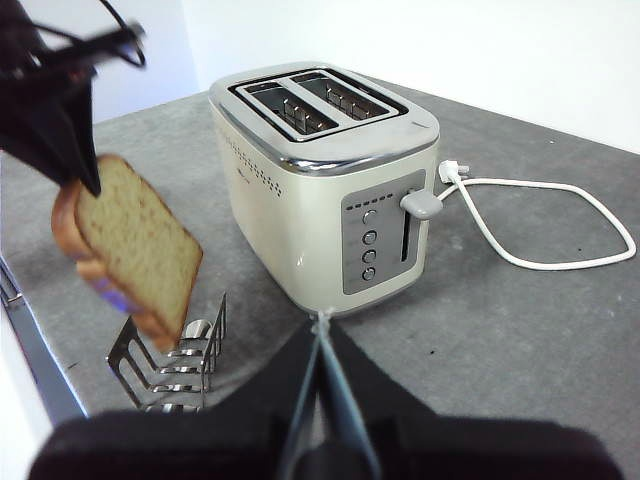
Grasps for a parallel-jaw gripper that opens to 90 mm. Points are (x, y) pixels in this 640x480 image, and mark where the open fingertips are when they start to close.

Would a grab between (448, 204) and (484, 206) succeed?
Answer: Yes

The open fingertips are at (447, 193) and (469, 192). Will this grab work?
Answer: Yes

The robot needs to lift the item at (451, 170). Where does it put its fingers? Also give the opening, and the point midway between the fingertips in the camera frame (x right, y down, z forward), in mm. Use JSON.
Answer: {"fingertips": [[456, 206], [477, 206]], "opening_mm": 27, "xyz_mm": [181, -42, 587]}

